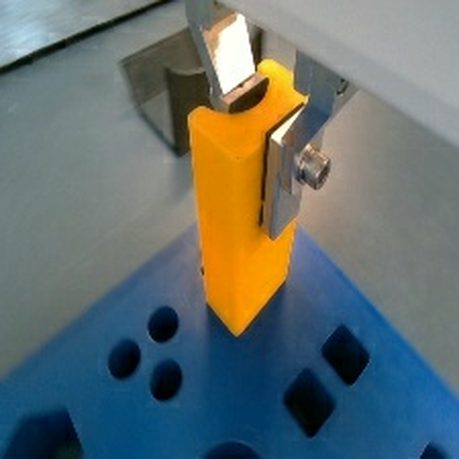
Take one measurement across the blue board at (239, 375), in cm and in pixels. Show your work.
Actual size ~ 24.1 cm
Edge pixels: (9, 375), (435, 375)
Size in the image = 435 - 9 = 426 px
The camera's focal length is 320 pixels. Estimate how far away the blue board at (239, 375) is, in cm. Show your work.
Depth = focal length * actual size / size in the image = 320 * 24.1 / 426 = 18.1 cm
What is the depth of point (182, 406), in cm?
17.1
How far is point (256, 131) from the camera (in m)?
0.121
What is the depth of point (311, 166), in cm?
11.6
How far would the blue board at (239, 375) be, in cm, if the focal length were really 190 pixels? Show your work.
Depth = focal length * actual size / size in the image = 190 * 24.1 / 426 = 10.7 cm
